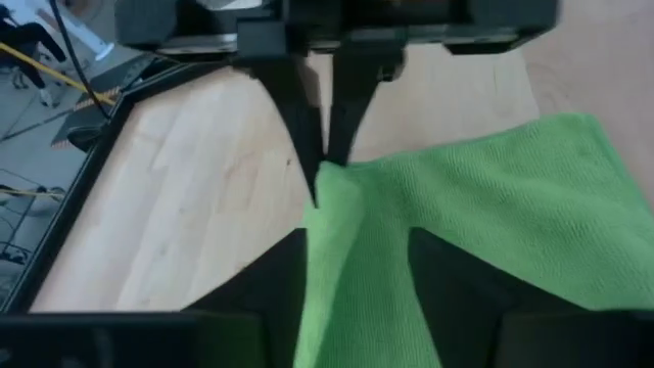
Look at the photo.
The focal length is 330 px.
**Give the pixel coordinates of the bright green microfiber towel. If it isn't there, say "unknown".**
column 480, row 225

**farther from camera: the pale wooden table at column 184, row 215 than the surface at column 213, row 37? Write 1 for yes and 0 for no. If it isn't there, say "unknown".**
1

**Could you estimate how far the surface at column 95, row 283 is from the camera? Report lengths in cm. Tell me briefly.**
Around 34.8 centimetres.

**Estimate the camera's range to the surface at column 57, row 135. Report lengths in cm. Answer in a sentence.**
It's about 332.2 centimetres away.

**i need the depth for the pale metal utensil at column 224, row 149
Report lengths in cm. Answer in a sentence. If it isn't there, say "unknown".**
unknown

